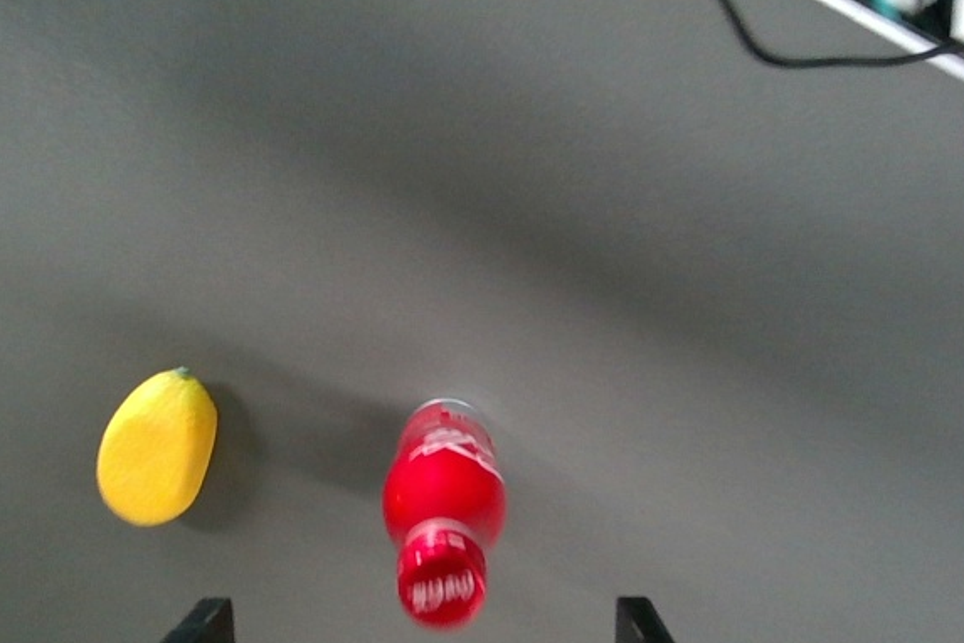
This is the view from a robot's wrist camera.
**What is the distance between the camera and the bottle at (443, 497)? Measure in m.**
0.234 m

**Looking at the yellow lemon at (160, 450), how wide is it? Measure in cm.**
5.1 cm

